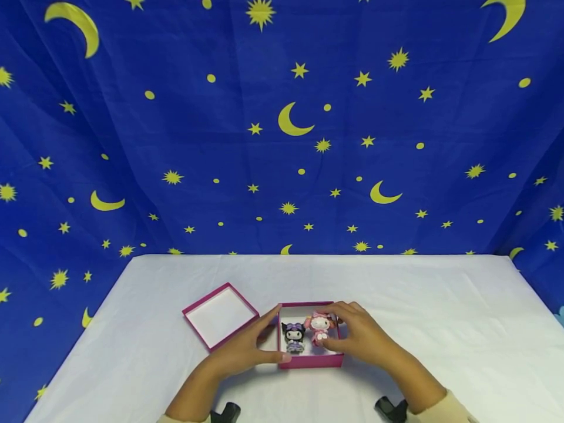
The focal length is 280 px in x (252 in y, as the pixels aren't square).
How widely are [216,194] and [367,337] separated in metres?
0.44

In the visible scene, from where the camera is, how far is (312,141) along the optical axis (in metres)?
0.55

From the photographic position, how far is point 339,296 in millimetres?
643

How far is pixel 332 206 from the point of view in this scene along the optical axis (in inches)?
26.11

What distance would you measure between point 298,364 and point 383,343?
171mm

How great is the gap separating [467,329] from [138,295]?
2.409ft

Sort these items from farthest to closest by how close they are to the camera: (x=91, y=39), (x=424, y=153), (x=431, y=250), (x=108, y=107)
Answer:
(x=431, y=250) > (x=424, y=153) > (x=108, y=107) > (x=91, y=39)

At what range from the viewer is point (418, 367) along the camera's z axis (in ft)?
1.38

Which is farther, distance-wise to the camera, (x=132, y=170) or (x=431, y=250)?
(x=431, y=250)

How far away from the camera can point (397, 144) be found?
0.55 meters

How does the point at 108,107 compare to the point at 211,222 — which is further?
the point at 211,222

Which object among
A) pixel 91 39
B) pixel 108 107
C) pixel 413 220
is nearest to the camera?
pixel 91 39

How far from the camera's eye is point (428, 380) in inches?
15.94

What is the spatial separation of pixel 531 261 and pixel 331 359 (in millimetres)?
568

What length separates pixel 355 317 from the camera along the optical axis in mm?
481

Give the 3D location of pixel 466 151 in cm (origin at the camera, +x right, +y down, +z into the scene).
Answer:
(36.3, -13.2, 54.4)

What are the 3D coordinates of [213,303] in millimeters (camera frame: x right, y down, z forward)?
(-154, 231, 628)

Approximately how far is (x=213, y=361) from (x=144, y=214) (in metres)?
0.41

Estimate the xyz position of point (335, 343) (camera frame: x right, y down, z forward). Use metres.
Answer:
(0.092, 0.251, 0.475)

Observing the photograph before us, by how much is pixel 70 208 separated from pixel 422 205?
0.76 metres

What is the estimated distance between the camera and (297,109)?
50.6 centimetres

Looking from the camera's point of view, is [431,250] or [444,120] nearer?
[444,120]

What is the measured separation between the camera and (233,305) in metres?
0.62
